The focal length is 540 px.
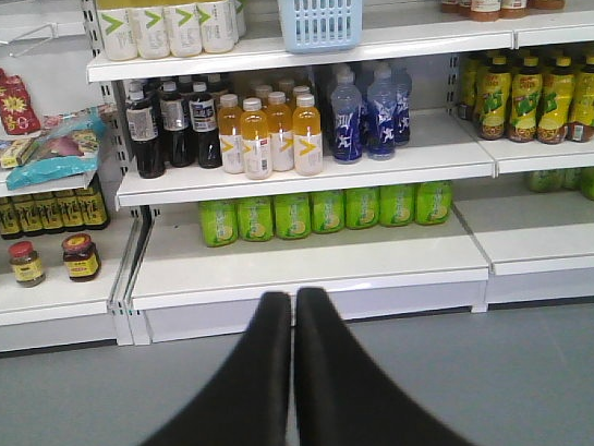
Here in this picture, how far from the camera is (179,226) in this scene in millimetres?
1582

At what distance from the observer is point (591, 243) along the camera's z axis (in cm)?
139.6

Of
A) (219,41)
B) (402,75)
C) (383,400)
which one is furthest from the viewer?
(402,75)

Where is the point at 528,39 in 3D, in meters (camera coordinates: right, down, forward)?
(0.483, -0.383, 1.115)

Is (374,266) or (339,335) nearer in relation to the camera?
(339,335)

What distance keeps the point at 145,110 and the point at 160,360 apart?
2.014 feet

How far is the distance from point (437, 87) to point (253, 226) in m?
0.665

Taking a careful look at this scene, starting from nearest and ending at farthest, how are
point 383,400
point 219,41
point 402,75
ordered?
point 383,400 → point 219,41 → point 402,75

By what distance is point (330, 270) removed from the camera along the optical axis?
1.373m

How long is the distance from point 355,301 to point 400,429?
4.371ft

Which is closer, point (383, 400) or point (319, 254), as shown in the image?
point (383, 400)

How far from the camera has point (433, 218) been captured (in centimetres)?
150.7

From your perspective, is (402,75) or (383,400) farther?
(402,75)

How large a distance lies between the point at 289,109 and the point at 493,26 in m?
0.479

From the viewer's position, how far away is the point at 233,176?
1.281 m

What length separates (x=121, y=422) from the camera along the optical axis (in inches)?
47.42

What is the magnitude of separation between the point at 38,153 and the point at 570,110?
127.5 cm

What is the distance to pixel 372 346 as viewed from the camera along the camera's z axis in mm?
1350

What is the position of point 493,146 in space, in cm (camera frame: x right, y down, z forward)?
(48.8, -19.0, 133.8)

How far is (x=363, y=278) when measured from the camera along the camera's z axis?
1346 mm

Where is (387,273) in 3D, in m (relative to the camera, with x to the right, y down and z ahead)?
(0.226, 0.125, 1.354)

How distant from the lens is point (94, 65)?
107.7 centimetres

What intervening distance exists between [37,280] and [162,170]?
43.2 cm
